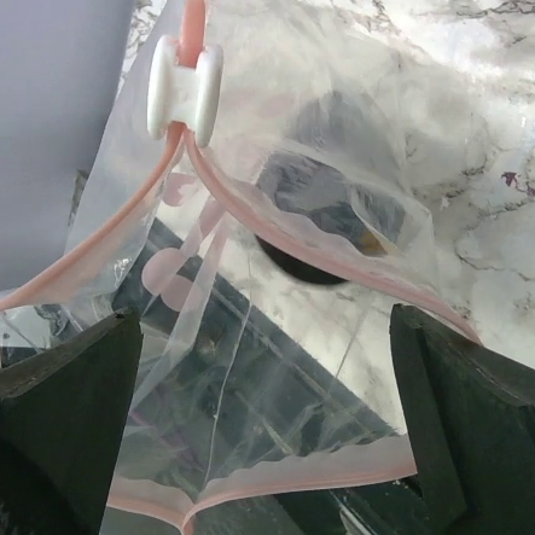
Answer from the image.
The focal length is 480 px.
[INFO] sideways offset of the white slider from fingertips: 2.1 centimeters to the left
[INFO] forward reach from the fingertips to the white slider: 3.3 centimeters
